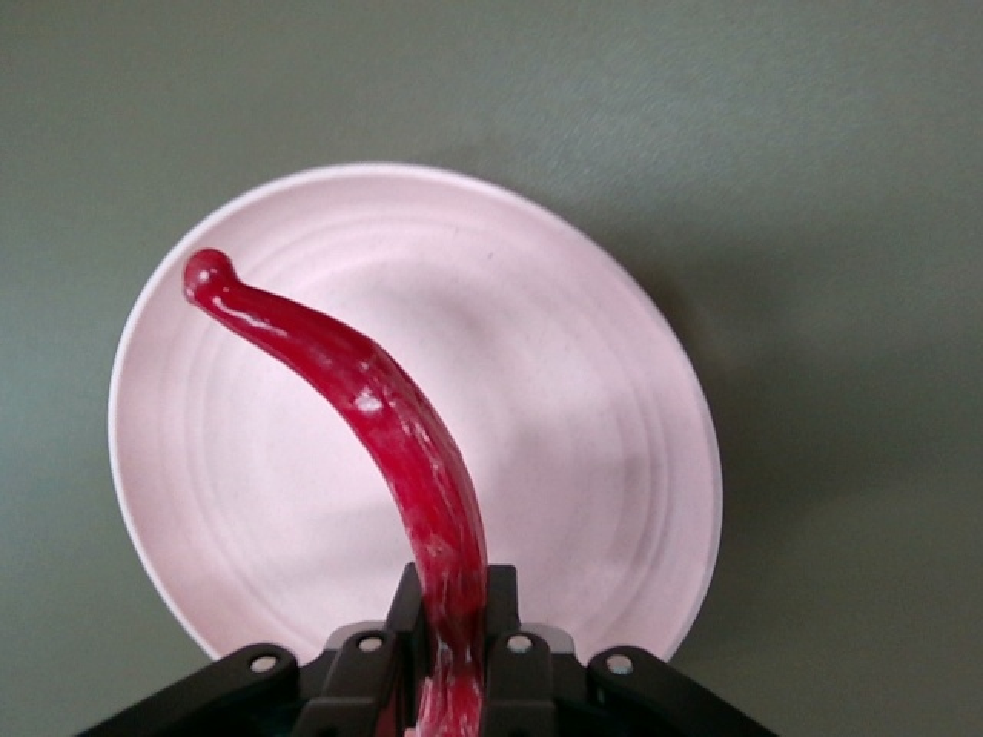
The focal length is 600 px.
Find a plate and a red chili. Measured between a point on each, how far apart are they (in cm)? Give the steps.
Plate: at (558, 376), depth ≈ 17.9 cm
Red chili: at (380, 403), depth ≈ 12.5 cm
Offset across the image ≈ 4.3 cm
Depth offset = 17.9 − 12.5 = 5.4 cm
Total distance = √(offset across the image² + depth offset²) = √(4.3² + 5.4²) = 6.9 cm
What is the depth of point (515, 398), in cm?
18.6
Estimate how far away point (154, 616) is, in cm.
24.4
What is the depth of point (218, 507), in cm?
21.1
